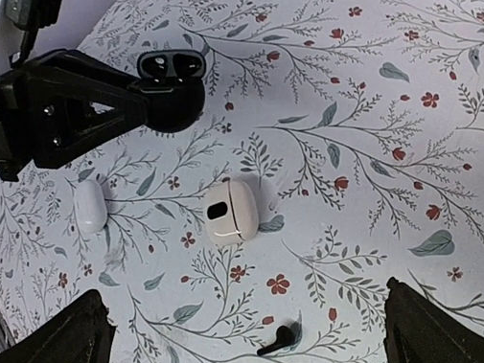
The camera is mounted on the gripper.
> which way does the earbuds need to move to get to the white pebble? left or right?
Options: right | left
left
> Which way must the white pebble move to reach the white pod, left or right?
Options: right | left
right
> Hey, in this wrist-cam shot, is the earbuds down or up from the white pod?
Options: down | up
down
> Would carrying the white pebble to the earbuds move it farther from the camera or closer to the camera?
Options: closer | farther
closer
